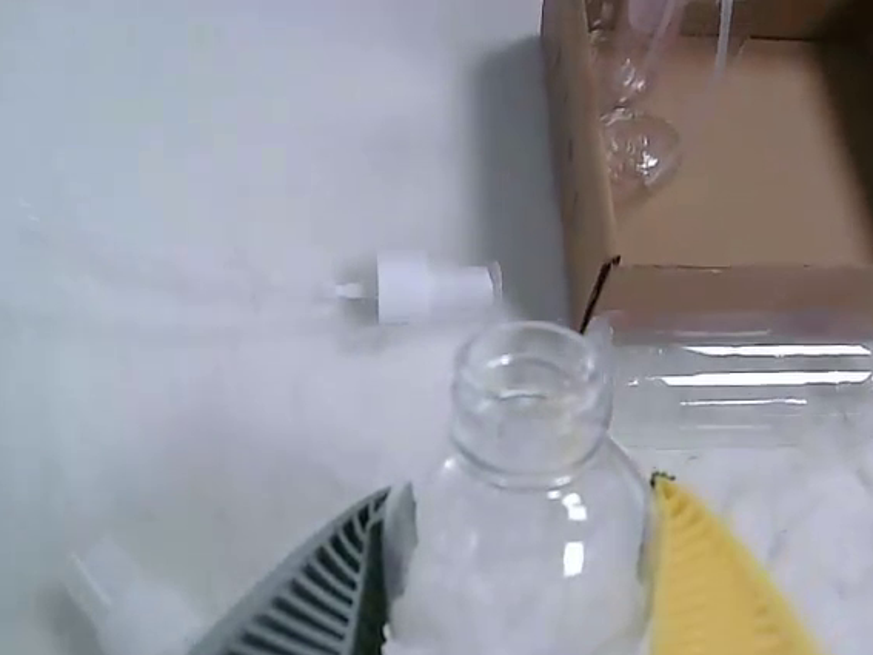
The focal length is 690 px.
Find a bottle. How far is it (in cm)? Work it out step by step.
Pixel: (745, 378)
Opposite edges: (767, 317), (769, 445)
Apparent size = √((769 - 767)² + (445 - 317)²) = 128 px
True size ≈ 4.3 cm
Distance from the camera = focal length · true size / apparent size = 690 · 4.3 / 128 = 23.2 cm
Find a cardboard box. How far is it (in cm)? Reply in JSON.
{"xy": [824, 185], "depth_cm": 28.2}
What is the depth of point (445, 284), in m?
0.240
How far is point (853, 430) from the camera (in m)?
0.241
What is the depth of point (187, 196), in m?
0.257
